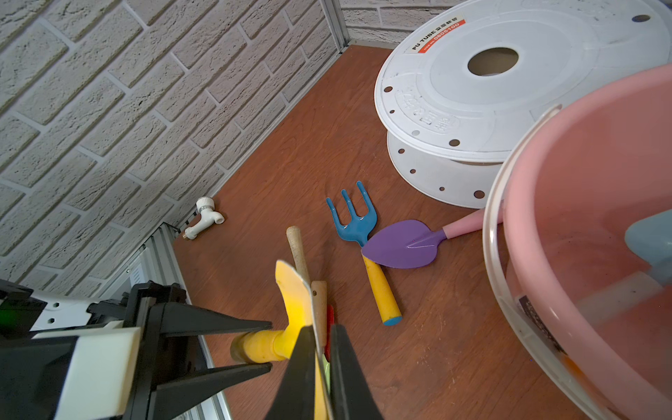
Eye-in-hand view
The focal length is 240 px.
Prompt: For this image, determine the depth of the spot at pixel (x=523, y=406). Use meters.
Response: That's 0.229 m.

Prompt: For this image, determine the depth of the spot at pixel (x=53, y=118). Use meters.
Response: That's 0.436 m.

Prompt: For this image, determine the depth of the spot at pixel (x=351, y=393). Use meters.
Response: That's 0.062 m.

Prompt: For this image, determine the depth of the purple trowel at (x=404, y=245). Use meters.
Response: That's 0.339 m.

Prompt: For this image, determine the depth of the white spool at (x=490, y=91). Use meters.
Response: That's 0.283 m.

Prompt: For this image, determine the depth of the spot at pixel (x=283, y=144). Use meters.
Response: That's 0.576 m.

Prompt: Tell me if the spot at pixel (x=350, y=149) is beyond 0.34 m from the camera.
Response: Yes.

Prompt: Tell me how far into the scene the spot at pixel (x=126, y=167) sits, measured from the camera. Use meters.
Response: About 0.537 m from the camera.

